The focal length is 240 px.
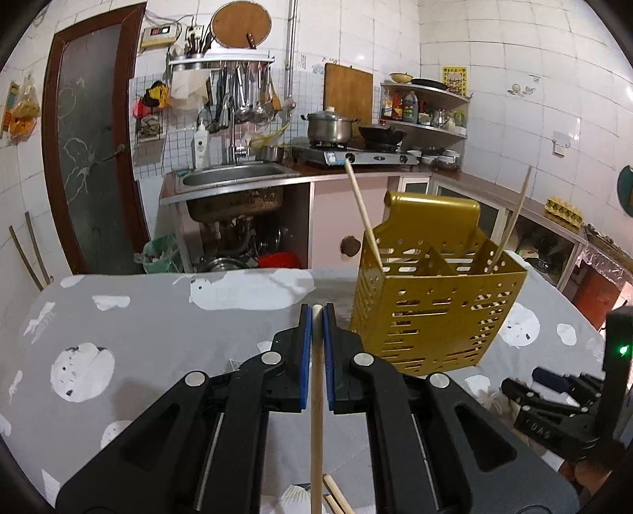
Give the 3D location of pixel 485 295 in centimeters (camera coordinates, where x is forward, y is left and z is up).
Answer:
(16.9, -14.2, -3.7)

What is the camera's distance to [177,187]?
2.745 ft

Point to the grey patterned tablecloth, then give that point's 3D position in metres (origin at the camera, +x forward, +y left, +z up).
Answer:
(158, 327), at (0.246, 0.196, -0.094)

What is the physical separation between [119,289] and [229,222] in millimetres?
1061

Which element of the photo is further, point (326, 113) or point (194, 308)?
point (326, 113)

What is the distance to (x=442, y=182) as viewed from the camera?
1360 mm

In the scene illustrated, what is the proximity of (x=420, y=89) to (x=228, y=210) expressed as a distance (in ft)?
5.445

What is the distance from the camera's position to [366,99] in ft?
5.055

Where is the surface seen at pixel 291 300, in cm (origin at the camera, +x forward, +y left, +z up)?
(31.2, 3.2, -6.3)

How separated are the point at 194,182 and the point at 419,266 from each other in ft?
3.294

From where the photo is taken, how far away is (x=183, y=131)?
1077 millimetres

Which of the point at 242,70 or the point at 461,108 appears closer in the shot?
the point at 242,70

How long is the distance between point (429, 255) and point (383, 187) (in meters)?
1.185

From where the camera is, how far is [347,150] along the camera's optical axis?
119.3 centimetres

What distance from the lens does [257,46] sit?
1.026m

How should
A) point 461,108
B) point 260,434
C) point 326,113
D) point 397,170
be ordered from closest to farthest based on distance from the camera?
point 260,434
point 326,113
point 397,170
point 461,108

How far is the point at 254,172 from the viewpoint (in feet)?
3.502

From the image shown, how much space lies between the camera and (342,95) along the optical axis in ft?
4.702
